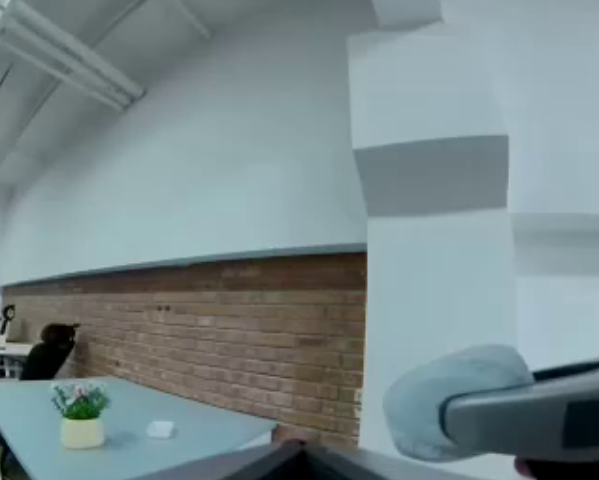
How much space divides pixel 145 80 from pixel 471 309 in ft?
8.93

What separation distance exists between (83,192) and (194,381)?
183.4 centimetres

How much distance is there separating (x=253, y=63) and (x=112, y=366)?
199.3 cm

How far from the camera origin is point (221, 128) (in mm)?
1434

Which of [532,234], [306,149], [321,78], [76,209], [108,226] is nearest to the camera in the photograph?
[532,234]

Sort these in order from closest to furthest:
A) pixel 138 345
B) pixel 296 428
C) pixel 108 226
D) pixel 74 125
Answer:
pixel 296 428, pixel 138 345, pixel 108 226, pixel 74 125

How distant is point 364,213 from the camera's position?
964 mm

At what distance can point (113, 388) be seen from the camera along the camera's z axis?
1.18 metres

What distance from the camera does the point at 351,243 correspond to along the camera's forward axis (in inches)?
37.76

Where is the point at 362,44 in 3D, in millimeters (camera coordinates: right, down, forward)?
(213, -698, 934)

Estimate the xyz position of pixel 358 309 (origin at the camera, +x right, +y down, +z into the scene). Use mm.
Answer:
(217, 250, 995)

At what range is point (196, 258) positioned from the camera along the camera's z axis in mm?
1265

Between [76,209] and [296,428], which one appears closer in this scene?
[296,428]

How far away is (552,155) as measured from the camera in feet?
2.59

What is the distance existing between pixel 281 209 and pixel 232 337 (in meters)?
0.59

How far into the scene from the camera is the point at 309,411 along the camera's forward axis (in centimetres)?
93.2

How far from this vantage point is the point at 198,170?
1406mm

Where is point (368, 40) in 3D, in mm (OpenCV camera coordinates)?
(233, -715, 931)

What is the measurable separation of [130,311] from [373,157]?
5.188 feet

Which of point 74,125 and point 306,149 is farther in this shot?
point 74,125

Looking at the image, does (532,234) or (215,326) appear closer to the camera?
(532,234)

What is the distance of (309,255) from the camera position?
45.29 inches

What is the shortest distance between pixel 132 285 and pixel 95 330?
21.05 inches
